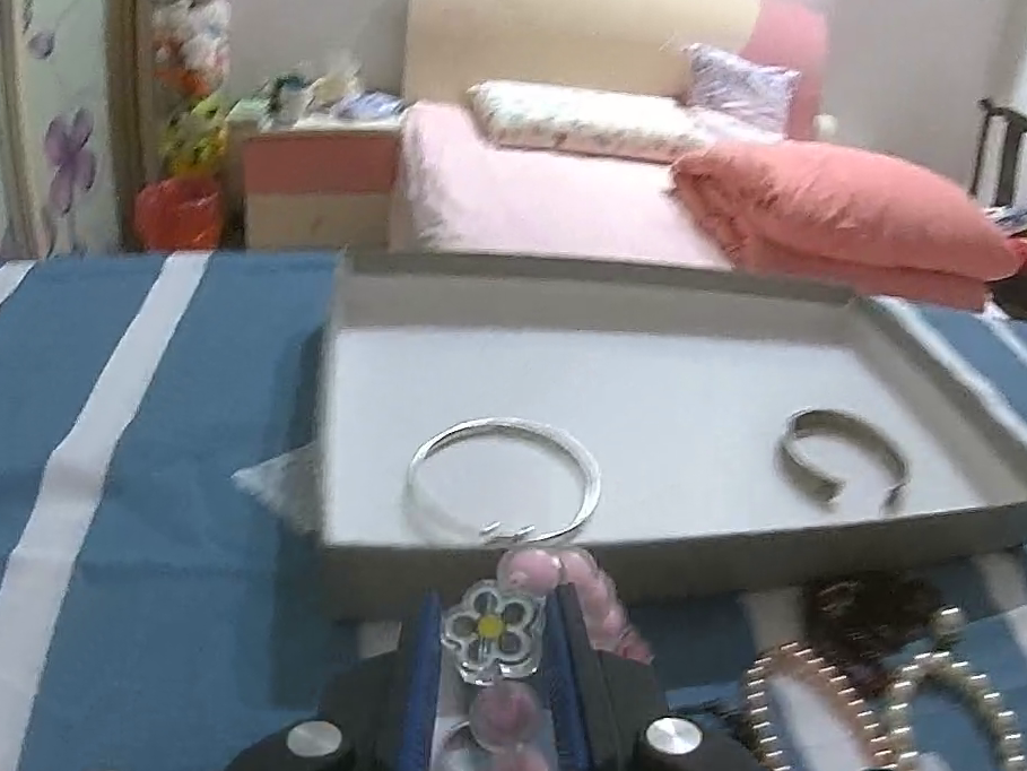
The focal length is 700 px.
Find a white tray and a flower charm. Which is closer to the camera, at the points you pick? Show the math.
White tray: pixel (675, 375), depth ≈ 34.5 cm
Flower charm: pixel (493, 630), depth ≈ 12.0 cm
Compare the depths: 12.0 < 34.5
Closer to the camera: flower charm
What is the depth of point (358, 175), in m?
1.846
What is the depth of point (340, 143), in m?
1.782
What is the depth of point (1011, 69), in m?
2.135
